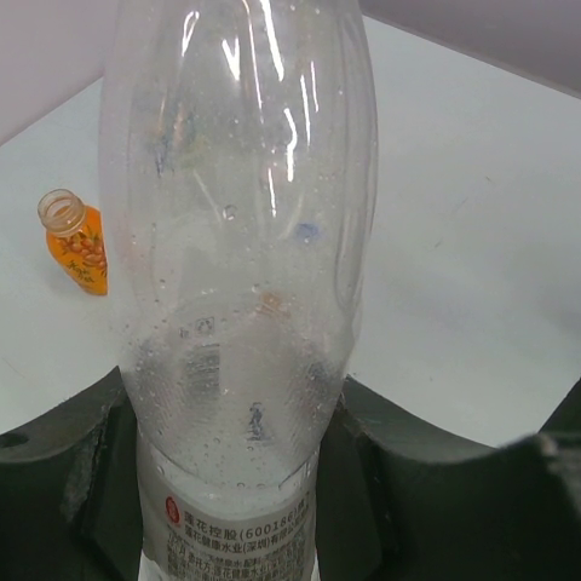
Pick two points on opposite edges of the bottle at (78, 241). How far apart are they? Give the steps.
Actual size ≈ 5.1 cm
Edges: (50, 250), (102, 235)
Apparent size = √((102 − 50)² + (250 − 235)²) = 54 px
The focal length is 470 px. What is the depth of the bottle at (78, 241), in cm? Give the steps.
Distance from the camera = focal length × actual size / apparent size = 470 × 5.1 / 54 = 44.4 cm
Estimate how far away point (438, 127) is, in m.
0.552
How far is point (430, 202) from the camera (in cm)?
50.1
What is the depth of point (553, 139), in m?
0.519
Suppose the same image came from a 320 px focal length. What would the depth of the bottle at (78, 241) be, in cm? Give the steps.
Distance from the camera = focal length × actual size / apparent size = 320 × 5.1 / 54 = 30.2 cm
